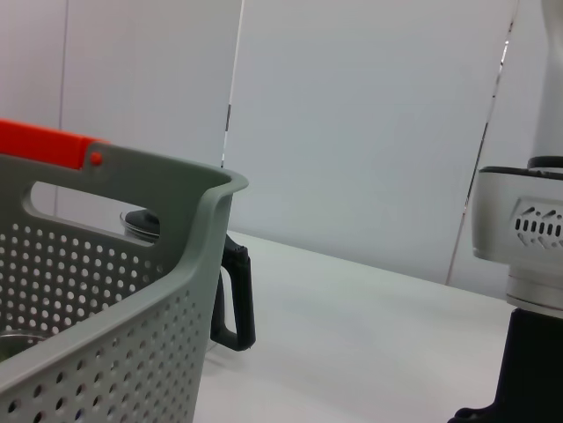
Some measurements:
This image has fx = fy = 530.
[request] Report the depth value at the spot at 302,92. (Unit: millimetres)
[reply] 827
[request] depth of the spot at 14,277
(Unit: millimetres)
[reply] 400
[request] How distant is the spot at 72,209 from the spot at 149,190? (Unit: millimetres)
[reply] 244
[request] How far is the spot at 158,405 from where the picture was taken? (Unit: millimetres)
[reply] 268
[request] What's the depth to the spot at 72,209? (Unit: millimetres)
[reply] 562
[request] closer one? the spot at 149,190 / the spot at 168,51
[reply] spot at 149,190
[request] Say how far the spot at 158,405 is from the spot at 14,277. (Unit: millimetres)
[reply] 195
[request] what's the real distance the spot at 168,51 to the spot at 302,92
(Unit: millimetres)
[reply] 237
